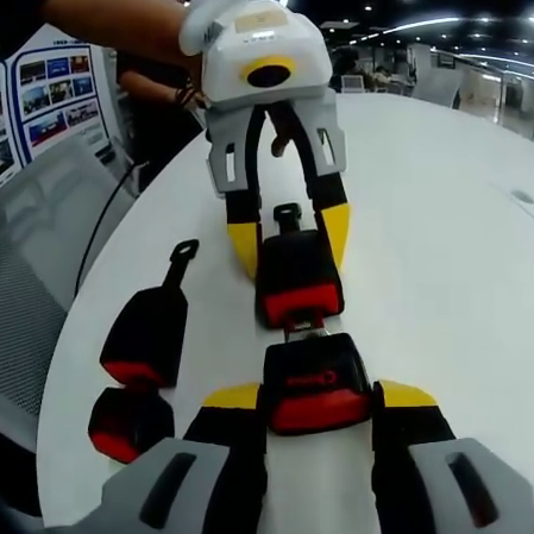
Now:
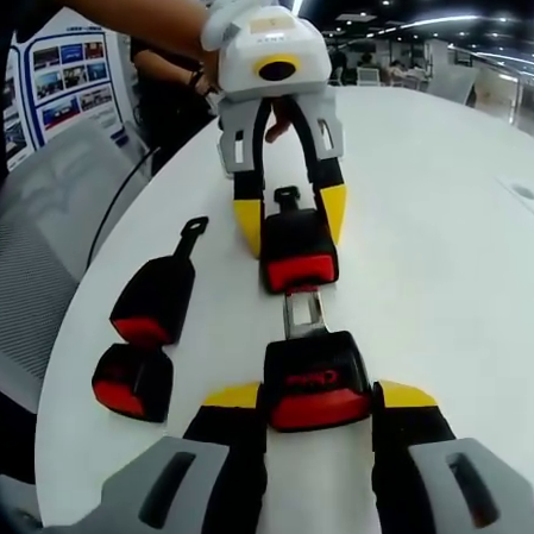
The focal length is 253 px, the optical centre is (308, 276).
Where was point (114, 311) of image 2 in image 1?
[104, 351]
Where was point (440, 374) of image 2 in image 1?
[456, 403]
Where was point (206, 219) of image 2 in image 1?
[196, 242]
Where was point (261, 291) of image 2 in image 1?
[258, 325]
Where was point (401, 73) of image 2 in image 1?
[385, 78]
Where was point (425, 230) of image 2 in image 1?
[429, 246]
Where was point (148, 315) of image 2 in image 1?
[140, 357]
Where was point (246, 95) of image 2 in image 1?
[236, 104]
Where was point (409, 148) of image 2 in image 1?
[404, 156]
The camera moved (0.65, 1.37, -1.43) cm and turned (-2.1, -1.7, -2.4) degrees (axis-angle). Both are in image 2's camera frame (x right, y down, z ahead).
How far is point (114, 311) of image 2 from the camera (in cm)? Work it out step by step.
Same point in image 1: (104, 351)
Lens distortion: too large to triangulate
Depth ≈ 13.9 cm
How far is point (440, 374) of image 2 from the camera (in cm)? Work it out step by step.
Same point in image 1: (456, 403)
Lens distortion: too large to triangulate
Depth ≈ 12.5 cm
